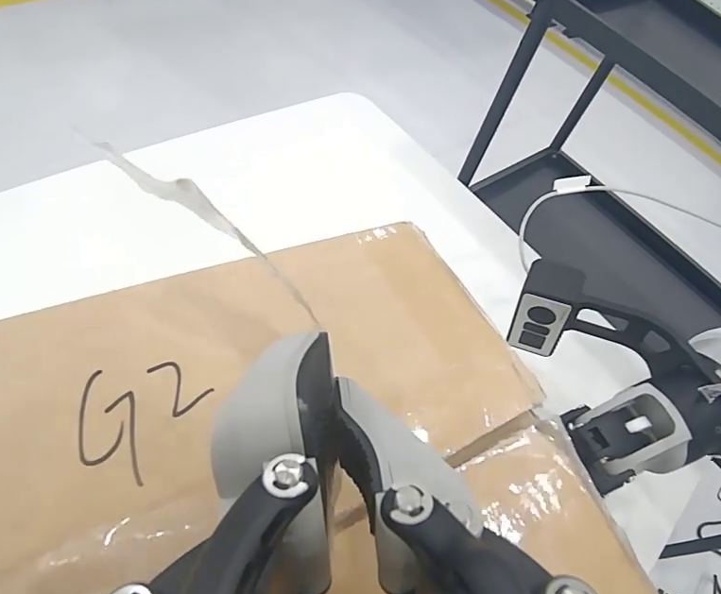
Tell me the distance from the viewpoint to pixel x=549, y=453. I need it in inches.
Pixel x=549, y=453 has a depth from the camera of 7.2 inches.
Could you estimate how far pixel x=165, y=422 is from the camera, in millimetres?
The range from the camera to pixel x=165, y=422 is 153 millimetres.
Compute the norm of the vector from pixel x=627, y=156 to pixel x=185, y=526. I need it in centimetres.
The actual distance between pixel x=627, y=156 and pixel x=185, y=526 is close to 240.9 centimetres.
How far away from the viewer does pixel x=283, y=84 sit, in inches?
Pixel x=283, y=84 sits 70.5 inches from the camera.
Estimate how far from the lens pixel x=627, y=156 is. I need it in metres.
The estimated depth of pixel x=627, y=156 from the camera is 2.081 metres.
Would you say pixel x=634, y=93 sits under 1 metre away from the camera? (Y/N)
N.
